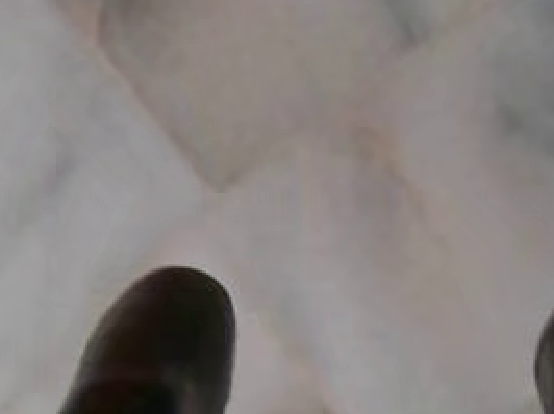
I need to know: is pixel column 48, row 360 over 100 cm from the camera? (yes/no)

No

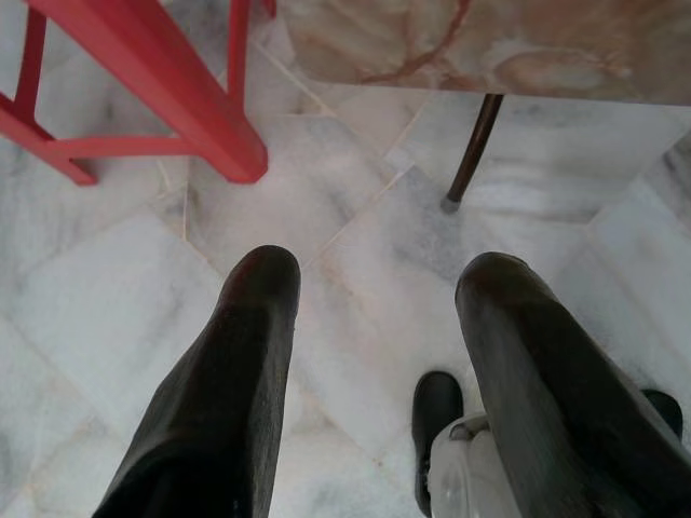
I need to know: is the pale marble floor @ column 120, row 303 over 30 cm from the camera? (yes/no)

Yes

